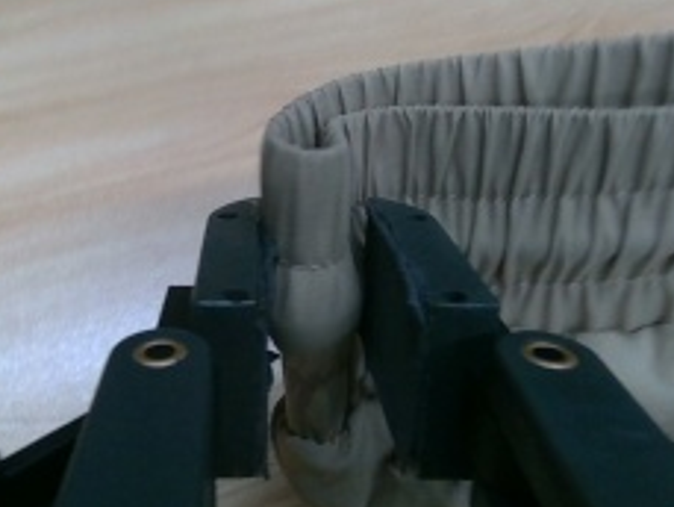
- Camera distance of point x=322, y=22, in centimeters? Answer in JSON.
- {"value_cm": 20.4}
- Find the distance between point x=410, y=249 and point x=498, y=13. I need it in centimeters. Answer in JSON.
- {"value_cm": 15.4}
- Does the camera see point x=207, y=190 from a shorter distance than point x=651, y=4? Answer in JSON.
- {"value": true}
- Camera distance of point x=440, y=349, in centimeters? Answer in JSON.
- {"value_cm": 8.0}
